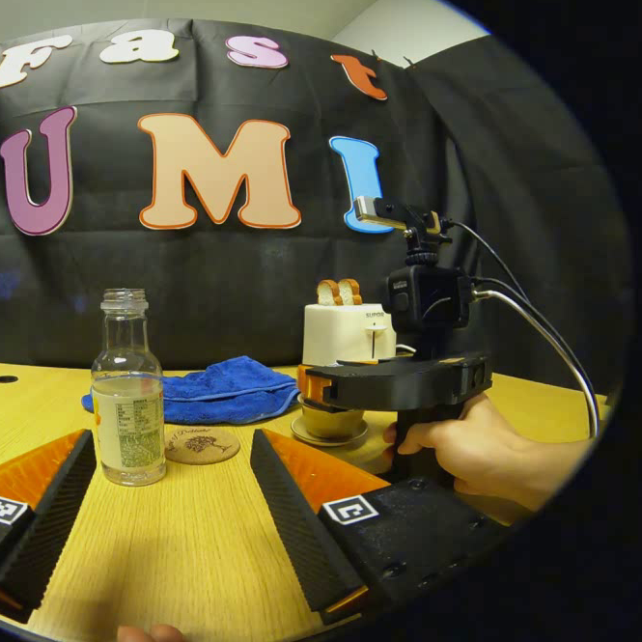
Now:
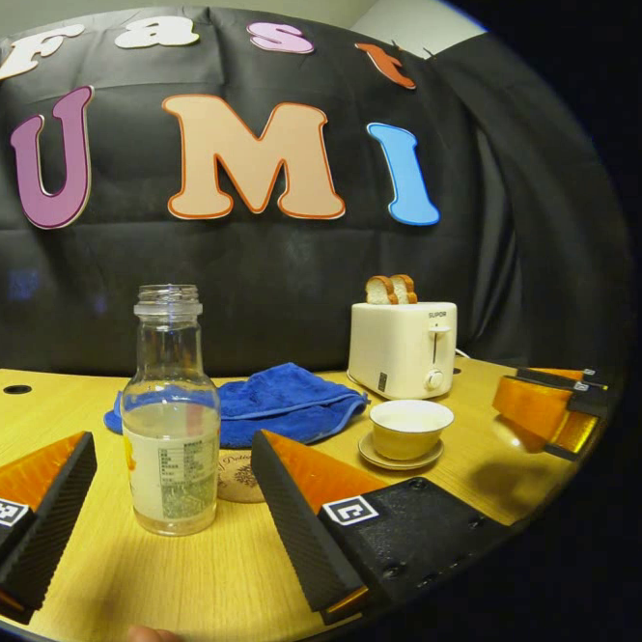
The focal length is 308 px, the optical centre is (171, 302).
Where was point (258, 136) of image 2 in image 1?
[223, 153]
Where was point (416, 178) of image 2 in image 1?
[374, 188]
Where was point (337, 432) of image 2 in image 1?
[279, 414]
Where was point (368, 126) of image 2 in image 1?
[330, 140]
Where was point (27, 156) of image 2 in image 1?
[15, 168]
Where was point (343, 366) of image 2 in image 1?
[297, 360]
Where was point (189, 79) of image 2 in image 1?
[165, 96]
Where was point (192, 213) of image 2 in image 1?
[160, 224]
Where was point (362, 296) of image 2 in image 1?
[314, 298]
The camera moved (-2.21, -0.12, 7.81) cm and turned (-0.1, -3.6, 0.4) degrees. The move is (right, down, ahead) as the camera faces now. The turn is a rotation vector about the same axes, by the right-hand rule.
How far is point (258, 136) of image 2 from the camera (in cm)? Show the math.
Same point in image 1: (223, 153)
Lens distortion: too large to triangulate
Depth by eye: about 52.6 cm
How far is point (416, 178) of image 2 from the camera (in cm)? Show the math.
Same point in image 1: (374, 188)
Lens distortion: too large to triangulate
Depth by eye: about 49.9 cm
